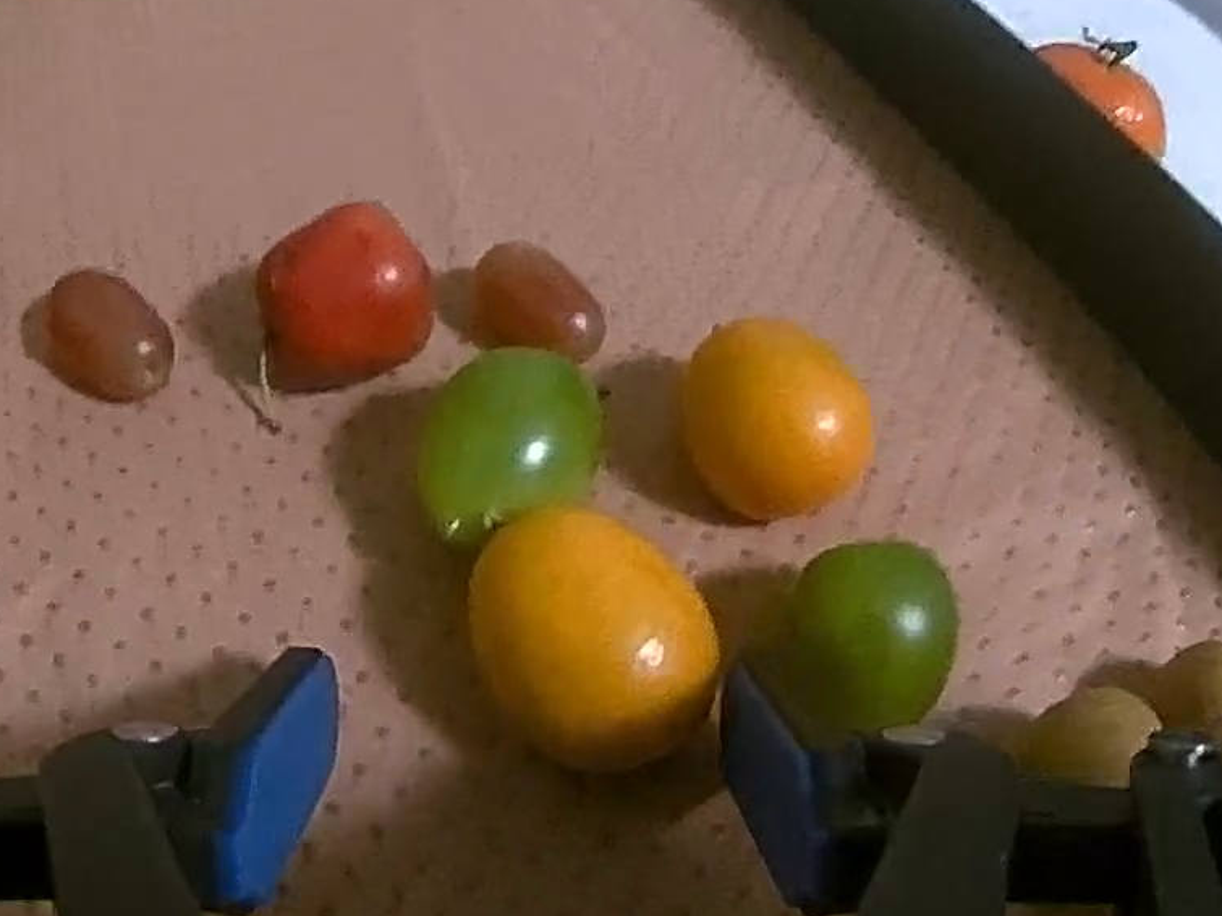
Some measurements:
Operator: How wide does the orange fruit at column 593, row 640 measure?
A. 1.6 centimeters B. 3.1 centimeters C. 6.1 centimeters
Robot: B. 3.1 centimeters
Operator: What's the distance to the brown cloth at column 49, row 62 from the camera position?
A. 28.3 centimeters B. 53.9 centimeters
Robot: A. 28.3 centimeters
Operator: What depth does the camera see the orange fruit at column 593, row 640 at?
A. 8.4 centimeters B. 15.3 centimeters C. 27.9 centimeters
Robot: B. 15.3 centimeters
